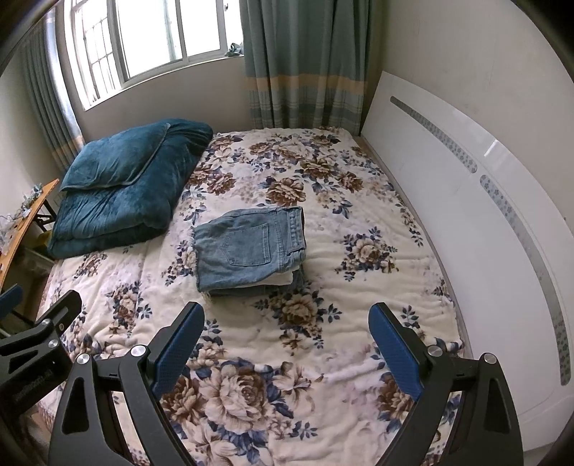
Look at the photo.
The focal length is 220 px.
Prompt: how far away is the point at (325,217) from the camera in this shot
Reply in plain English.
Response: The distance from the camera to the point at (325,217) is 81 cm.

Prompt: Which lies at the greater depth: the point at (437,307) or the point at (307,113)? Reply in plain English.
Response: For the point at (437,307) versus the point at (307,113), the deeper object is the point at (307,113).

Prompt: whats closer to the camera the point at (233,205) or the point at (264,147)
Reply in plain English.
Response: Out of the point at (233,205) and the point at (264,147), closest to the camera is the point at (233,205).

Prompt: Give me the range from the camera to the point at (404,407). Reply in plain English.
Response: From the lens, the point at (404,407) is about 40 cm away.

